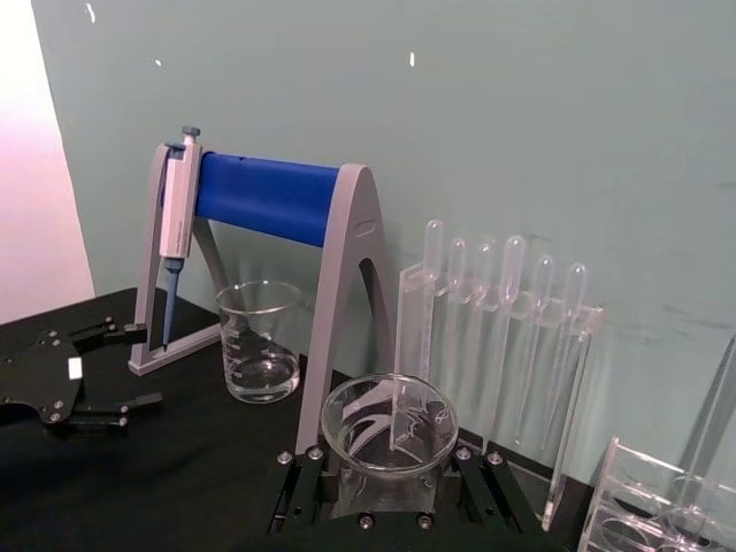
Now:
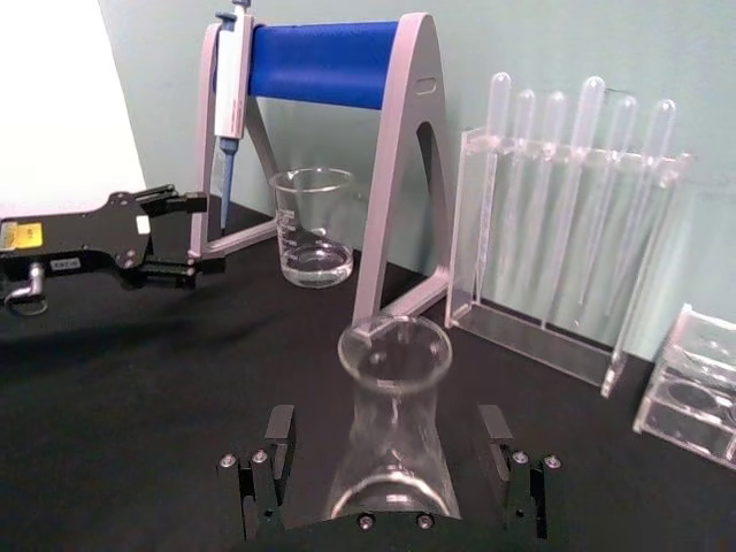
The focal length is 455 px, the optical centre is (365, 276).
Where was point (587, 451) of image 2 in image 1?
out of view
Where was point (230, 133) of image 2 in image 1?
[175, 254]
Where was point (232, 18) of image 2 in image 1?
[181, 148]
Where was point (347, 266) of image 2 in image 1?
[294, 377]
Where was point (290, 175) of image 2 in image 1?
[237, 287]
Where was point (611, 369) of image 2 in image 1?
[550, 501]
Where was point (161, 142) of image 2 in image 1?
[108, 232]
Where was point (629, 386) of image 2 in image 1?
[569, 515]
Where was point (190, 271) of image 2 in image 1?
[122, 421]
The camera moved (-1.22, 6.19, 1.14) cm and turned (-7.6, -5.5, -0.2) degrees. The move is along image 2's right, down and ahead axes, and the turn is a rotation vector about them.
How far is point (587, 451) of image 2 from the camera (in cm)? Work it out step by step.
Match in image 1: out of view, so can't triangulate
Depth ~ 31.7 cm
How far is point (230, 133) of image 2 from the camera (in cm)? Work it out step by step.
Match in image 1: (175, 254)
Lens distortion: small
Without the rotation = (175, 254) rotated by (7.6, 5.5, 0.2) degrees = (222, 194)
Shift in y = 194 - 133 = 61 px
Pixels from centre = 194 - 276 = -82 px
Depth = (focal length * move down - pixels from centre * move ahead) / shift = (455 * 6.19 - (-82) * 1.14) / 61 = (2816.45 - (-93.48)) / 61 = 2909.93 / 61 = 47.7 cm
